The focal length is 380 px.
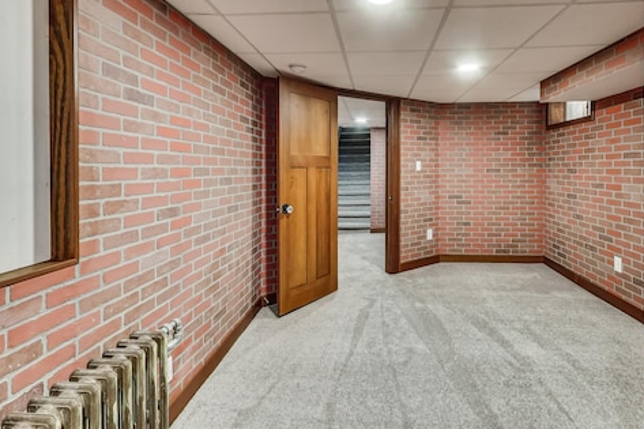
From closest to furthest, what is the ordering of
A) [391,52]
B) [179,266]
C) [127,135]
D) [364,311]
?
[127,135], [179,266], [391,52], [364,311]

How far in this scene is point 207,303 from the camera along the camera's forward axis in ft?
8.55

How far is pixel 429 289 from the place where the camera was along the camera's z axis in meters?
4.15

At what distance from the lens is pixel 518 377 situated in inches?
90.1

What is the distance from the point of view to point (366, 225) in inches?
341

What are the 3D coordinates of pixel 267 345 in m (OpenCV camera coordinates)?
(-0.40, 0.99, 2.95)

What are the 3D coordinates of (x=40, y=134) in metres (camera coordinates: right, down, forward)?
(-0.96, -0.28, 1.40)

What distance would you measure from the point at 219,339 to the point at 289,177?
146 cm

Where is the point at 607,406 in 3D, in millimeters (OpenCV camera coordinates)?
(1562, 1046, 1958)

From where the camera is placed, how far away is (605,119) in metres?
3.66

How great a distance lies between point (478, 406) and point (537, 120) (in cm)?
439

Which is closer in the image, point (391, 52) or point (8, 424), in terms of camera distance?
point (8, 424)

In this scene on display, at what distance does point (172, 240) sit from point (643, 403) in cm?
273

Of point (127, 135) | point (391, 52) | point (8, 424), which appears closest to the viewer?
point (8, 424)

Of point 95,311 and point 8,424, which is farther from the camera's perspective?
point 95,311

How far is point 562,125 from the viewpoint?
14.8 feet

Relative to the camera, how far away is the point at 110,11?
5.51 ft

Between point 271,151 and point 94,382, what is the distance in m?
2.80

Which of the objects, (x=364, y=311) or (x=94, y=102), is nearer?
(x=94, y=102)

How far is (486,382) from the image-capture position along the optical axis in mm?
2266

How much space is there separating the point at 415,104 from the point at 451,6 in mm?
3082

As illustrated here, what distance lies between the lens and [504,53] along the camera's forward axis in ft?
9.21

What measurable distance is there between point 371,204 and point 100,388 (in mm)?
7283
